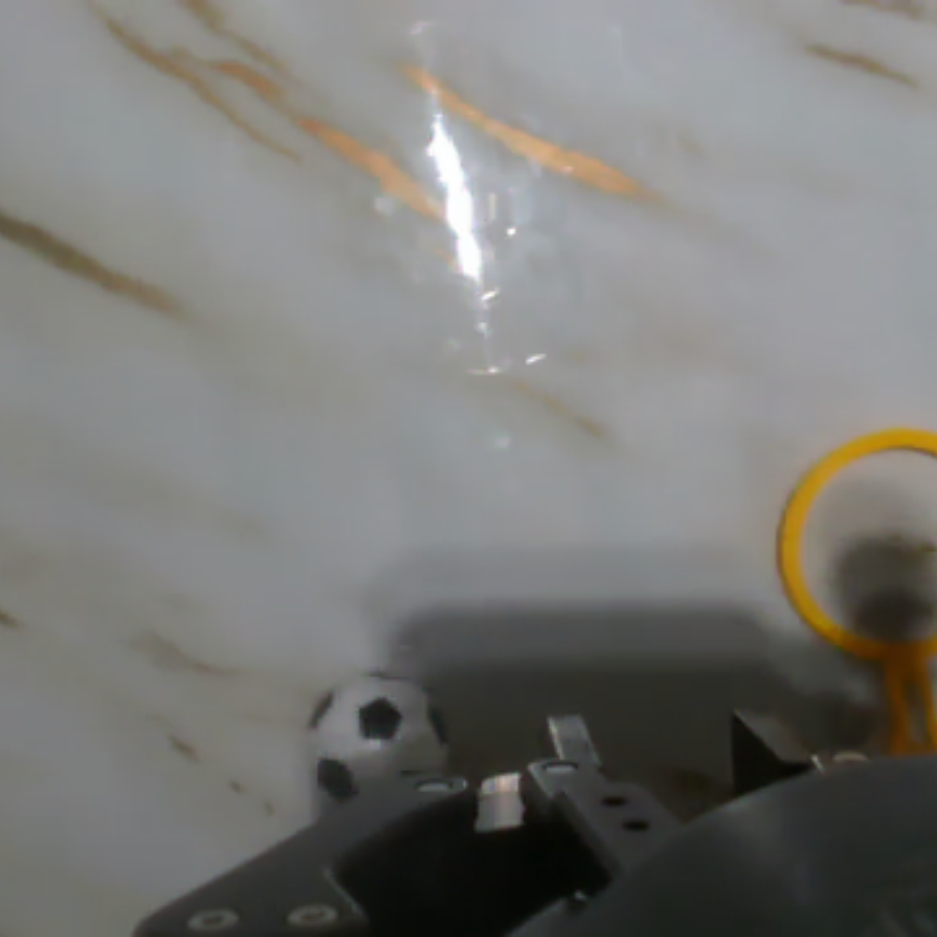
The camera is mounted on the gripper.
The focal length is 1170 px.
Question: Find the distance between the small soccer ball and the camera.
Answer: Estimated at 27.8 centimeters.

